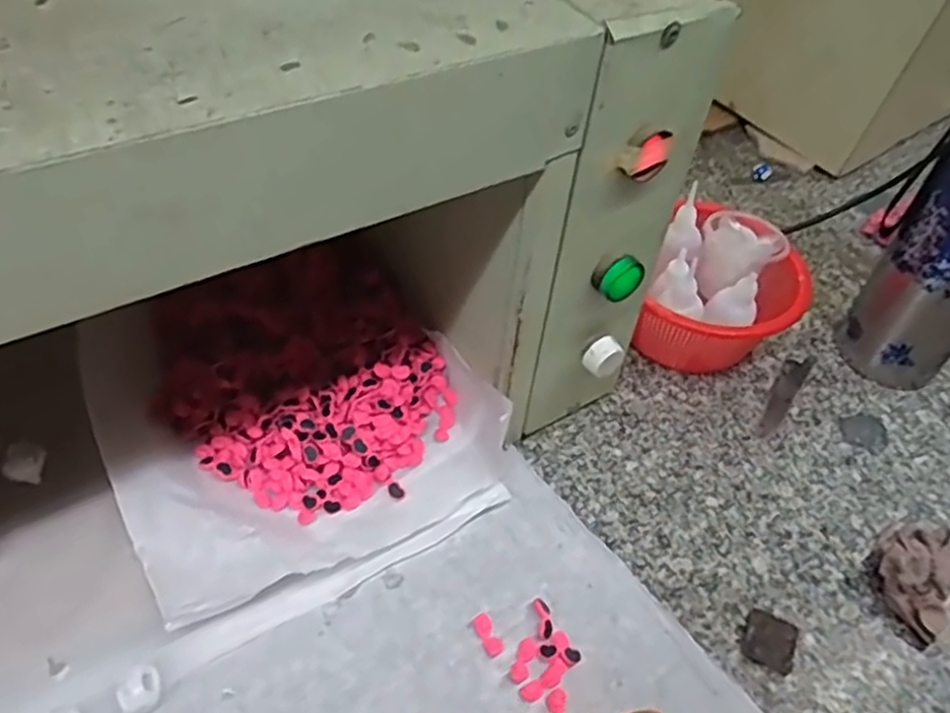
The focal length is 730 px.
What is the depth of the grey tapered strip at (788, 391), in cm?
56.7
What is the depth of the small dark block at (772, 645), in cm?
42.6
